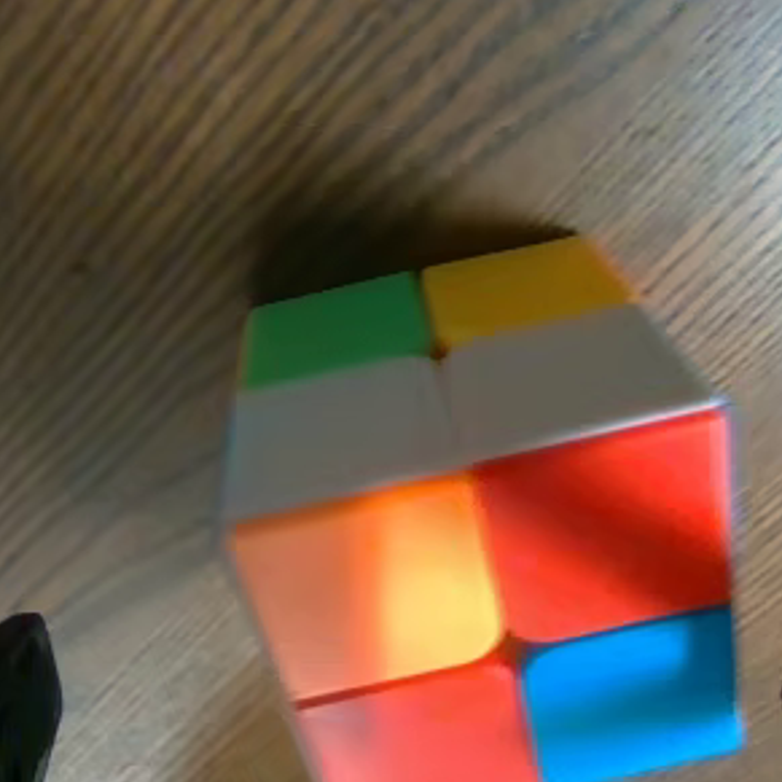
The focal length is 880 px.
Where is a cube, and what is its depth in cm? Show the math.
Pixel: (482, 490)
Endpoints: (238, 585), (732, 479)
Size in pixels = √((732 − 238)² + (585 − 479)²) = 505 px
Real size ≈ 5.0 cm
Depth = focal length × real size ÷ size in pixels = 880 × 5.0 ÷ 505 = 8.7 cm
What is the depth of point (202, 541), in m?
0.144
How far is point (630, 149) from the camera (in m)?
0.120
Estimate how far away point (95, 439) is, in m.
0.134
